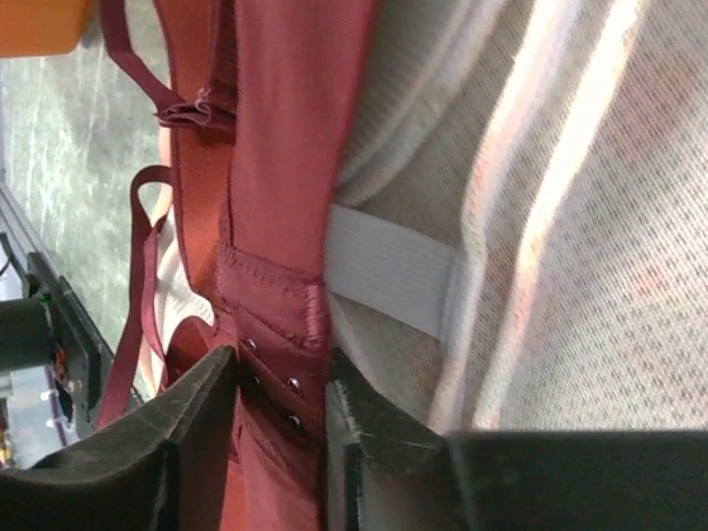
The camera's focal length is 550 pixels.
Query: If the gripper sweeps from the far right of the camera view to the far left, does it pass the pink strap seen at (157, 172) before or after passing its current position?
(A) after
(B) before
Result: (A)
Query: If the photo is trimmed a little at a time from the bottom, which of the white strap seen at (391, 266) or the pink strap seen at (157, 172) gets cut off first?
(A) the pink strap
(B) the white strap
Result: (B)
